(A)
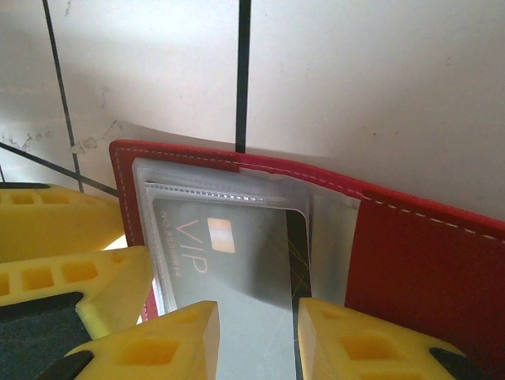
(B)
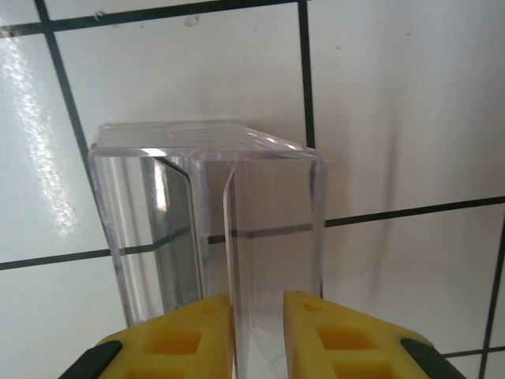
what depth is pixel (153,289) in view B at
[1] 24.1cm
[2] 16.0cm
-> [2]
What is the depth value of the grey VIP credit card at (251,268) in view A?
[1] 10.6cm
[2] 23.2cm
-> [1]
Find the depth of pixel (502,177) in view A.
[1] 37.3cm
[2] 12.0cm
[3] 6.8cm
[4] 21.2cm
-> [3]
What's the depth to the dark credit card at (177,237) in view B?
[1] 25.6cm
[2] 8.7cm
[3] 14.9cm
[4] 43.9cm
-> [3]
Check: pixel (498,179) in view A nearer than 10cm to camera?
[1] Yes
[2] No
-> [1]
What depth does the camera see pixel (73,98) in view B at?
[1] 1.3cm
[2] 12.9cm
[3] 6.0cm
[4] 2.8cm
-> [2]
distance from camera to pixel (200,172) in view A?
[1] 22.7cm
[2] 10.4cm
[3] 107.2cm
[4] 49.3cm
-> [2]
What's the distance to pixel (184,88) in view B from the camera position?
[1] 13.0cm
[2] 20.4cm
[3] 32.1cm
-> [1]
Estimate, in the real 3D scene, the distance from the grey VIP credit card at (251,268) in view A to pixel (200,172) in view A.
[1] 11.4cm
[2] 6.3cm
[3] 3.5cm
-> [3]
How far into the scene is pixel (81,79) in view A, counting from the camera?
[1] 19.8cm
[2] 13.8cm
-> [2]
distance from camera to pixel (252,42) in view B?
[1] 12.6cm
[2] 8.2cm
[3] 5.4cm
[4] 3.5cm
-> [1]
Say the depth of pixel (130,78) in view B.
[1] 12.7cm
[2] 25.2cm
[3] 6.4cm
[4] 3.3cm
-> [1]
